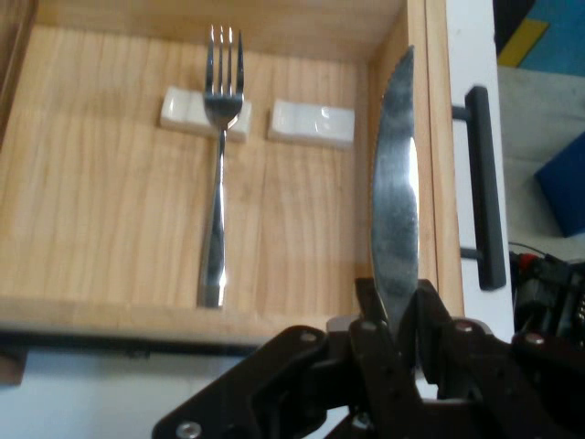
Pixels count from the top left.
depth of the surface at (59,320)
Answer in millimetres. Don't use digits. Three hundred forty-two millimetres
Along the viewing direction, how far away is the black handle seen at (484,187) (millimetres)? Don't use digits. Four hundred sixty-one millimetres
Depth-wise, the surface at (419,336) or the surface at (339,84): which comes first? The surface at (419,336)
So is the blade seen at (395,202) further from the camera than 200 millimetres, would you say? No
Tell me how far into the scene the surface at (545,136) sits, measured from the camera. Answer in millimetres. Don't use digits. One thousand two hundred eighty-six millimetres
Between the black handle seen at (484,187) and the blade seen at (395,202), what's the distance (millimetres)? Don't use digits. Three hundred eighteen millimetres
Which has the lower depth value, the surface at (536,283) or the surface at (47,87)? The surface at (47,87)
